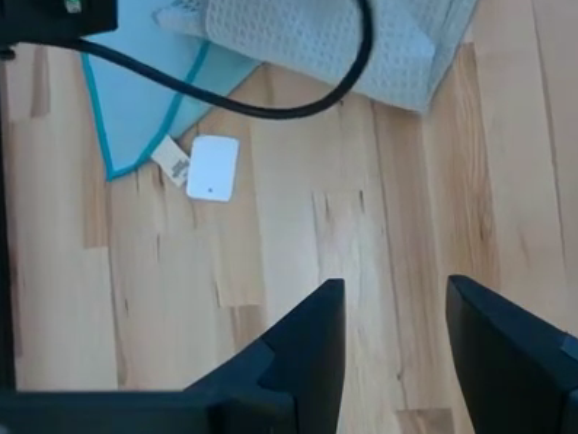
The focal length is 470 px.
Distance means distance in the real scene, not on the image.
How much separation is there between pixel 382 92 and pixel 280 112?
8.1 cm

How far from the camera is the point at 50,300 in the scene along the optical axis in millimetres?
421

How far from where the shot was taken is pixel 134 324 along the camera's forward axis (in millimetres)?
397

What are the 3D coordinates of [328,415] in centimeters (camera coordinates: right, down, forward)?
(0.7, 3.4, 8.1)

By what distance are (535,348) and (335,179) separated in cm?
29.2

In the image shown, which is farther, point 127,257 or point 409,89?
point 127,257

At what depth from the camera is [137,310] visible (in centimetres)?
39.7

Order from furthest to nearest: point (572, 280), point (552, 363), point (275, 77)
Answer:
point (275, 77)
point (572, 280)
point (552, 363)

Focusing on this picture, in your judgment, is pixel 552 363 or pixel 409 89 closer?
pixel 552 363

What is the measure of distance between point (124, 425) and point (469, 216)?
1.051 feet

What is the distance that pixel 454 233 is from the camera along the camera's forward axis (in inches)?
12.86

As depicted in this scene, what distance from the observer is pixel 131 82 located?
15.97 inches

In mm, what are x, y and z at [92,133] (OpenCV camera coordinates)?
(-162, -70, 416)

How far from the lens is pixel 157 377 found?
0.39m

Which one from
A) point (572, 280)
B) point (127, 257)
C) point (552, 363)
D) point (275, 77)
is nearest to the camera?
point (552, 363)

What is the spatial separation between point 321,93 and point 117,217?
0.20m

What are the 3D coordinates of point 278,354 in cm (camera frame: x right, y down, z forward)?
(-0.1, 2.0, 6.9)

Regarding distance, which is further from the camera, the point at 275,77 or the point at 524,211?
the point at 275,77

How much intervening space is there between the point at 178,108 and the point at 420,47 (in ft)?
0.64

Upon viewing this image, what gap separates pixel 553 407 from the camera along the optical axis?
56mm

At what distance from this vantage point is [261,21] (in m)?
0.36

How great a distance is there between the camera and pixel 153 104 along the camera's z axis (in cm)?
39.8

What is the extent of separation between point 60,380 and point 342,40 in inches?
14.11
